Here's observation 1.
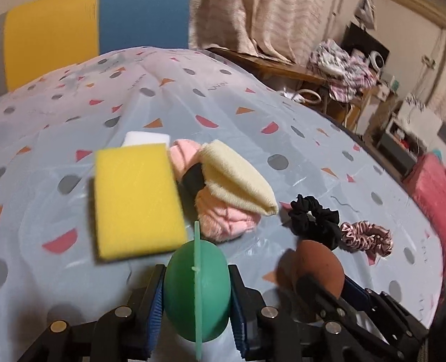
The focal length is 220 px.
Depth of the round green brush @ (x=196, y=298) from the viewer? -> 76 mm
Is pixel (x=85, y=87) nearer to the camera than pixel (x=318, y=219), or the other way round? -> pixel (x=318, y=219)
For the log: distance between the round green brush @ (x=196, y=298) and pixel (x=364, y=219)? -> 279 mm
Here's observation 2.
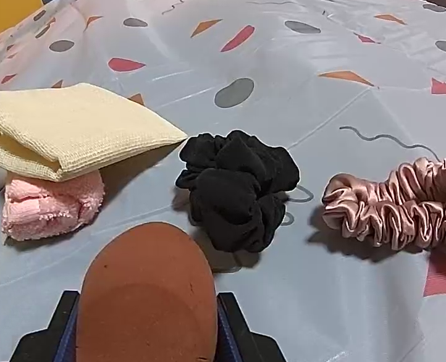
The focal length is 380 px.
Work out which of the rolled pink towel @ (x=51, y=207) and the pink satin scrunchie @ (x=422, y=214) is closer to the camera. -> the pink satin scrunchie
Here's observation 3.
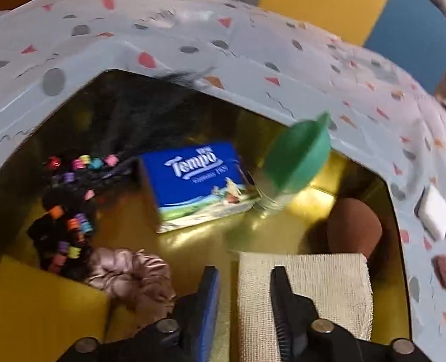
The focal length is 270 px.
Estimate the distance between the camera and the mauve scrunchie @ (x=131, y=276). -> 142 mm
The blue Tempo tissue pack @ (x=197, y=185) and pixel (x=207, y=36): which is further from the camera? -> pixel (x=207, y=36)
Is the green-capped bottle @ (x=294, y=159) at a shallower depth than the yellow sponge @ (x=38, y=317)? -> no
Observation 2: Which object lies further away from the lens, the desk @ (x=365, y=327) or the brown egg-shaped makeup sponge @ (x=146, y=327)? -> the desk
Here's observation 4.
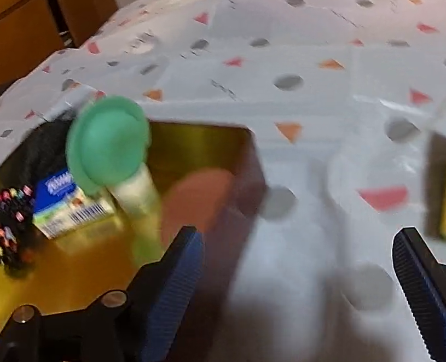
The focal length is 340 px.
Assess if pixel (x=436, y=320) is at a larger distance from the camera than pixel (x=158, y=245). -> no
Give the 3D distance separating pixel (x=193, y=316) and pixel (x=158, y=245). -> 87 mm
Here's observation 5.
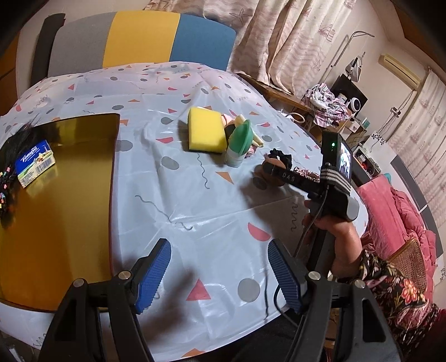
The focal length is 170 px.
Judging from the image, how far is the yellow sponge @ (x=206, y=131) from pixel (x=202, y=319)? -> 298 mm
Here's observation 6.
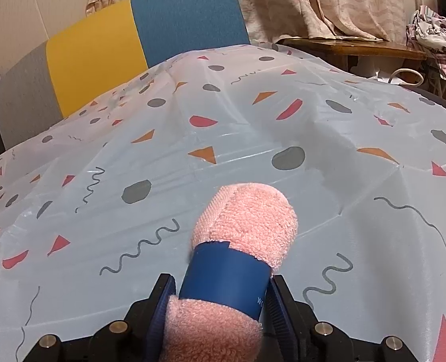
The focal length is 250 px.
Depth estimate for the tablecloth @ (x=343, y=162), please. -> 176 mm
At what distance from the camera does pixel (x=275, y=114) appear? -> 267 mm
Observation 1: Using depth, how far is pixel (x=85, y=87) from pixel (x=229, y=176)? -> 480 mm
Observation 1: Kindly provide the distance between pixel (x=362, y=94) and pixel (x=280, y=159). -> 1784 mm
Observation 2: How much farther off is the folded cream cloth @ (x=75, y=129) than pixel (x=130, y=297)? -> 75 mm
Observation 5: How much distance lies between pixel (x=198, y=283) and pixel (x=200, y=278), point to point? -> 6 mm
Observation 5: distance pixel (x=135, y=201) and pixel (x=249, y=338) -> 225 mm
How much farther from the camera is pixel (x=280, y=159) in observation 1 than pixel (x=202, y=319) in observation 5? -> 169 mm
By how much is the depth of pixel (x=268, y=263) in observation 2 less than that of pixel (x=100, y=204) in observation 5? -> 34 mm
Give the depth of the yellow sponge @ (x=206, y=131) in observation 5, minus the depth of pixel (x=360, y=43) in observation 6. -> -378 mm
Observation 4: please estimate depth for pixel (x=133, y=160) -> 238 mm
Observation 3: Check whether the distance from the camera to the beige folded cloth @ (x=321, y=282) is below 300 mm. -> yes
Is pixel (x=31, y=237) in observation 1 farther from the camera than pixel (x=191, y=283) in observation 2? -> yes
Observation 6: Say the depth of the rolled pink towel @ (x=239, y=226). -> 113 mm
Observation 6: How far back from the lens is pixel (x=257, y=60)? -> 444 mm
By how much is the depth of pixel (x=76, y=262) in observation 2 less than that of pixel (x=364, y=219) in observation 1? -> 95 mm
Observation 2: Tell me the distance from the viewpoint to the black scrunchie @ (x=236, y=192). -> 130 mm
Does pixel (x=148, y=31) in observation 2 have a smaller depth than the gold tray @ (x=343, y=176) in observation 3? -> no
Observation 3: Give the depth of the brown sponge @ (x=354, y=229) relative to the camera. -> 187 mm
